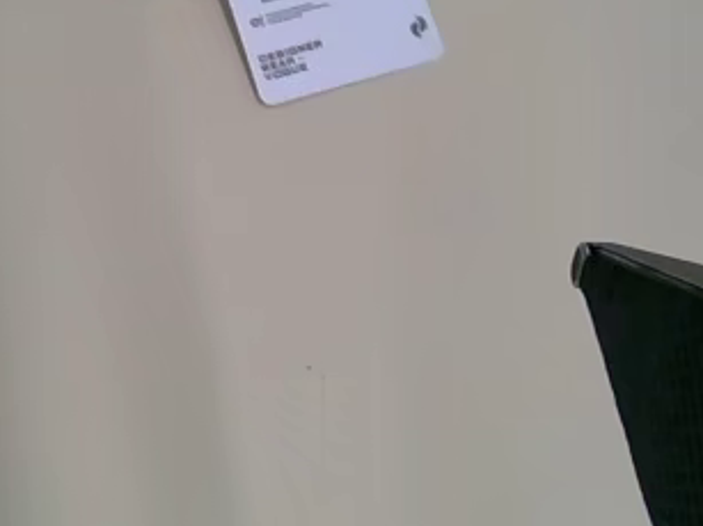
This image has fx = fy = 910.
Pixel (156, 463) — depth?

About 8in.

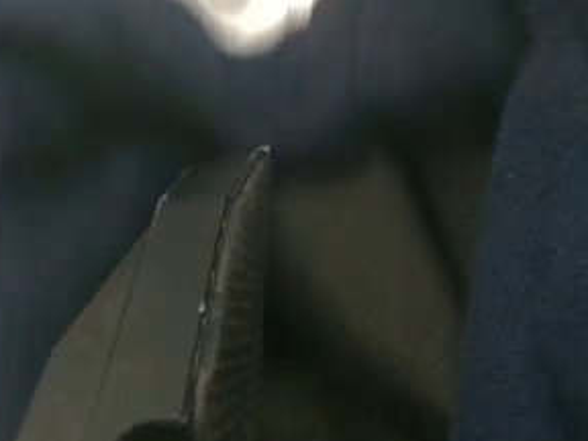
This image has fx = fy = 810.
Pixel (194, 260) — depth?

About 3in.

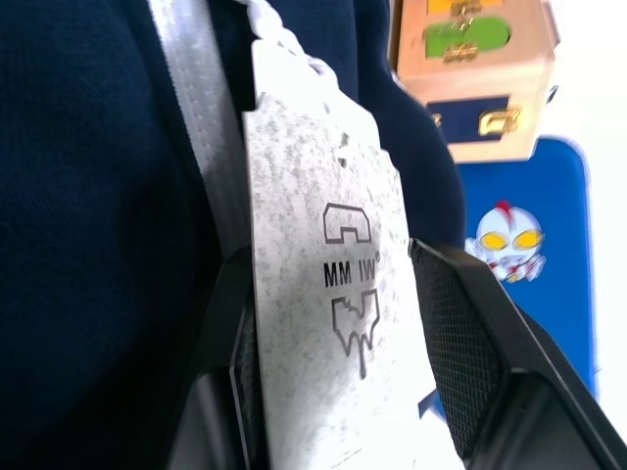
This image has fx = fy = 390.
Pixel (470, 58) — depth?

About 14in.

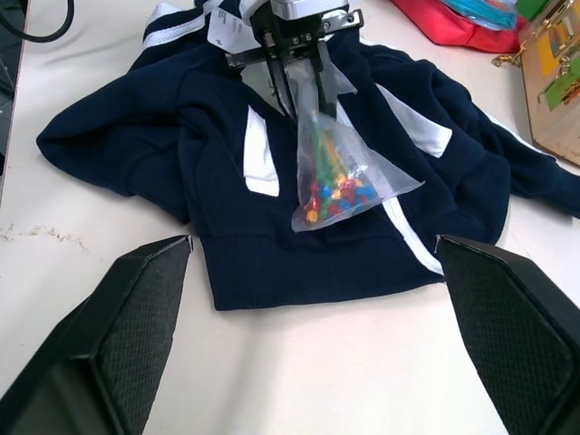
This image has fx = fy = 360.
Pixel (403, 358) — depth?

About 8in.

